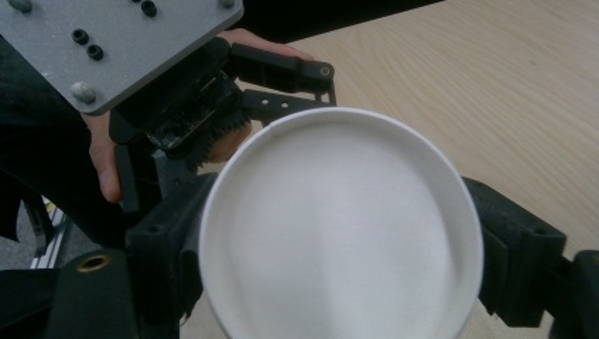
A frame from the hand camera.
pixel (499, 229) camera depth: 3 inches
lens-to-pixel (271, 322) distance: 3 inches
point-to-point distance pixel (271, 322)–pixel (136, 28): 4 inches
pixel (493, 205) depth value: 3 inches
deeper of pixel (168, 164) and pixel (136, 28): pixel (168, 164)
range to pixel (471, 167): 10 inches
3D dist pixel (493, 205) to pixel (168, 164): 5 inches
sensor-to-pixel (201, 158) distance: 6 inches
